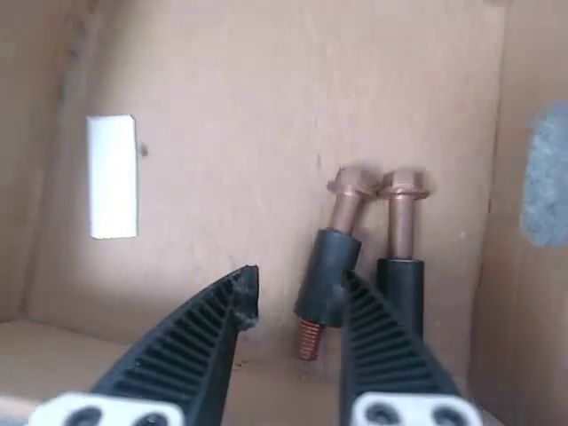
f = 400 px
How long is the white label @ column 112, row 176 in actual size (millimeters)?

approximately 52 mm

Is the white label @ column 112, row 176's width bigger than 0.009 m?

yep

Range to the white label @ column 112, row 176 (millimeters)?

approximately 167 mm

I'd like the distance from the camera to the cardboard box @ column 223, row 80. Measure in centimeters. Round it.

approximately 18 cm

